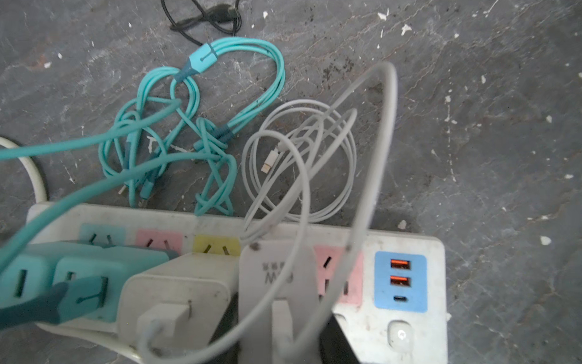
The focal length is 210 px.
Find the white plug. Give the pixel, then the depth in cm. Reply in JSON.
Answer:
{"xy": [275, 273], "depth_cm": 7.7}

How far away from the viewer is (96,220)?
0.150 m

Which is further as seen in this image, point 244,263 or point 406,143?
point 406,143

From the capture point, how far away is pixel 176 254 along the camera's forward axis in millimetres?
144

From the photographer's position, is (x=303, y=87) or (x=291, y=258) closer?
(x=291, y=258)

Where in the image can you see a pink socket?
(354,276)

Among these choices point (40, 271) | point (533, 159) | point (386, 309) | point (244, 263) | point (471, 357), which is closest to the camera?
point (244, 263)

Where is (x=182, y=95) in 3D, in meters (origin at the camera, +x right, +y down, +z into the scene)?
(-0.101, -0.075, 0.194)

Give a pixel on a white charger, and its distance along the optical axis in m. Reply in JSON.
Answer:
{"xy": [174, 288], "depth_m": 0.087}

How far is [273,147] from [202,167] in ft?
0.210

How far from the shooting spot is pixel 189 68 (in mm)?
181

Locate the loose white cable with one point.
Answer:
(393, 99)

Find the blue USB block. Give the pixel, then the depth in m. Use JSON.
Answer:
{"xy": [401, 282], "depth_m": 0.148}

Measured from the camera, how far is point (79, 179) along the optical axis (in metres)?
0.183

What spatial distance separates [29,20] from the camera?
8.00 inches

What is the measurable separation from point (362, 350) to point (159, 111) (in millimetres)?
237

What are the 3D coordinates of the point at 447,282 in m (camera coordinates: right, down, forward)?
(0.124, 0.075, 0.175)

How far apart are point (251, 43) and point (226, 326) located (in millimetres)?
208

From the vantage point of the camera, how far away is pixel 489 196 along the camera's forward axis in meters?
0.184

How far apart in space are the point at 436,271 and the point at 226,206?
0.523ft

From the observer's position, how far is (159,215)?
0.151 metres

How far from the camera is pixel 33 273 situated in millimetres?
100
